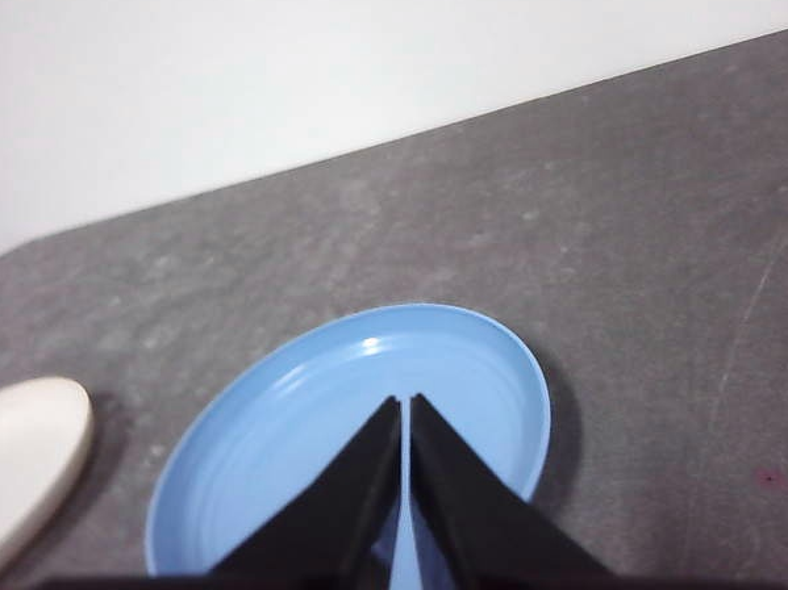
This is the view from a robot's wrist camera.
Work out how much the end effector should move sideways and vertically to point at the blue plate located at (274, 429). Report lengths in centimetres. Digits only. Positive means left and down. [+7.5, +13.7]
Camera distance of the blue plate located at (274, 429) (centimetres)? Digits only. 34.5
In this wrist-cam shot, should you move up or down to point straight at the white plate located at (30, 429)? down
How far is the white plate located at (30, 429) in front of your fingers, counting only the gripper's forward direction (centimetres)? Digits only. 25.5
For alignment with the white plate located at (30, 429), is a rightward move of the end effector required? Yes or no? No
